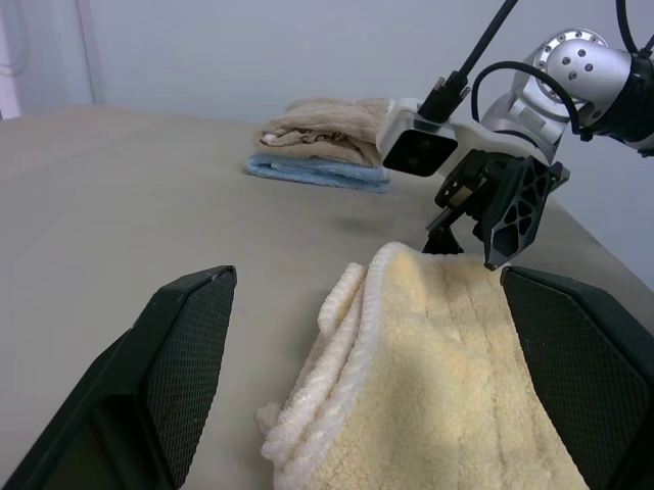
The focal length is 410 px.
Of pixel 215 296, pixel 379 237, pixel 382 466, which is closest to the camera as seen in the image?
pixel 215 296

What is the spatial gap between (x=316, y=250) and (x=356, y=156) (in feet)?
0.50

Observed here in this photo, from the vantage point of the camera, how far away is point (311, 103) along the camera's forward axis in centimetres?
44.1

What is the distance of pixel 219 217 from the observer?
33.4cm

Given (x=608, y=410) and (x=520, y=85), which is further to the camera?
(x=520, y=85)

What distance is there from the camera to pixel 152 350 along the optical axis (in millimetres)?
63

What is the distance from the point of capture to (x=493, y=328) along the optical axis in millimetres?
192

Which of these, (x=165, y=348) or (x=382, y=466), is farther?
(x=382, y=466)

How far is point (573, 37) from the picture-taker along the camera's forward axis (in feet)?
0.91

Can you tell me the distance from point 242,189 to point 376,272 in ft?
0.77

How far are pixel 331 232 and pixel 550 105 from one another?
182mm

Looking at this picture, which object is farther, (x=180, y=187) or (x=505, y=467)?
(x=180, y=187)

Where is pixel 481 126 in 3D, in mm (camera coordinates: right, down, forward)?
(102, -79, 262)

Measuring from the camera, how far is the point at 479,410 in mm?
146

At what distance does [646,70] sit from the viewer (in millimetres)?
264

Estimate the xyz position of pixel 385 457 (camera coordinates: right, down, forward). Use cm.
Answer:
(1.9, 6.8, 12.8)

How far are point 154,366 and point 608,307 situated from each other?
0.253 ft

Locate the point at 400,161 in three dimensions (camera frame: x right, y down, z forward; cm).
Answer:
(4.9, -5.6, 26.8)

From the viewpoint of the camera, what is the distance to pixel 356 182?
1.409 feet

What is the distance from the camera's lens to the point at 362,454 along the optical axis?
0.13 m

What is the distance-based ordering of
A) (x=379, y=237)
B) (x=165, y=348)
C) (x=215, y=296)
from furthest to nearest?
(x=379, y=237) → (x=215, y=296) → (x=165, y=348)

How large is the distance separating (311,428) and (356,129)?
31.8 cm

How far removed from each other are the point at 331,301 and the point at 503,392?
0.09 m
